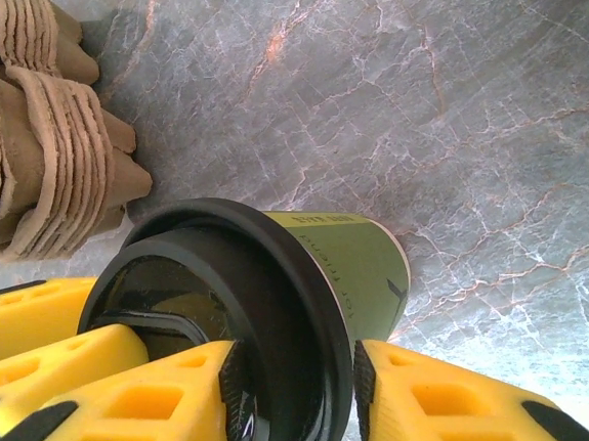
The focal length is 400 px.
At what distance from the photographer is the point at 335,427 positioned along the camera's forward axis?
9.8 cm

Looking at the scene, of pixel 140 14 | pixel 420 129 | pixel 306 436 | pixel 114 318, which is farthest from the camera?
pixel 140 14

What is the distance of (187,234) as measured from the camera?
0.107 m

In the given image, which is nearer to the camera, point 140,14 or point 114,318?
point 114,318

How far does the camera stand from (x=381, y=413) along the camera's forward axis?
0.071 meters

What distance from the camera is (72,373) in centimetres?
9.9

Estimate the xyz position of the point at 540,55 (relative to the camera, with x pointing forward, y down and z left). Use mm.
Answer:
(155, -66, -98)

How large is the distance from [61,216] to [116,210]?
0.209 feet

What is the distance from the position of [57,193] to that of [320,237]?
0.157m

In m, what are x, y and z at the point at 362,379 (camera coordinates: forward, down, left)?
(0.087, 0.034, -0.015)

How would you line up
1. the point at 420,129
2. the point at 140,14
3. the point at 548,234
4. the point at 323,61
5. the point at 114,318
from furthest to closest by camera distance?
the point at 140,14
the point at 323,61
the point at 420,129
the point at 548,234
the point at 114,318

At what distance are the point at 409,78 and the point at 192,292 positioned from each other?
139 mm

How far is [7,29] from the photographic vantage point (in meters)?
0.238

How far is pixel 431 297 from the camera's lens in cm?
18.9

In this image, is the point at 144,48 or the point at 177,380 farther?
the point at 144,48

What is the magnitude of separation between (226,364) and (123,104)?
0.274 meters

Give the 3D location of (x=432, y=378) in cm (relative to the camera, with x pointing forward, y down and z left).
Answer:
(7.1, 2.8, -2.5)

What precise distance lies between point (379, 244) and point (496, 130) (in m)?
0.069

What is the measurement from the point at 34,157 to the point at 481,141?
220mm

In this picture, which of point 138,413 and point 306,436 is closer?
point 138,413

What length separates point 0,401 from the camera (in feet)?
0.283

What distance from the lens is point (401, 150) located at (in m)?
0.190

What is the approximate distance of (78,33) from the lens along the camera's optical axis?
311 mm
